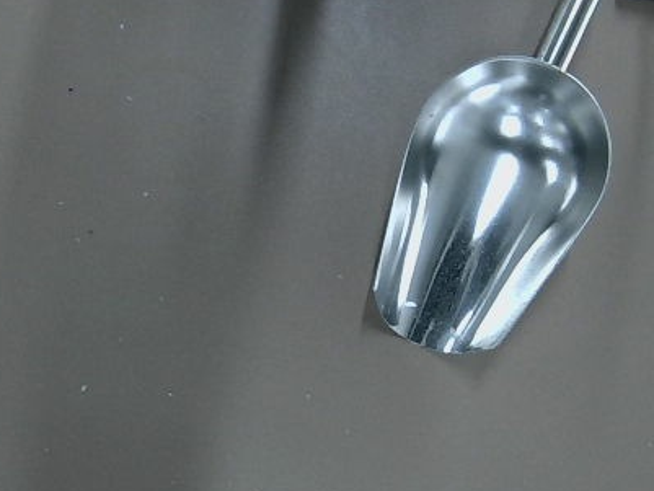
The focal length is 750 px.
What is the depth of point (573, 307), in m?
0.40
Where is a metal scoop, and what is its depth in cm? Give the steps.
Pixel: (504, 168)
Endpoints: (433, 95), (609, 146)
Apparent span = √((609 - 433)² + (146 - 95)²) = 183 px
Physical span ≈ 8.9 cm
Depth = focal length × physical span / apparent span = 750 × 8.9 / 183 = 36.5 cm
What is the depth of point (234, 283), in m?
0.39
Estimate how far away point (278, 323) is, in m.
0.39
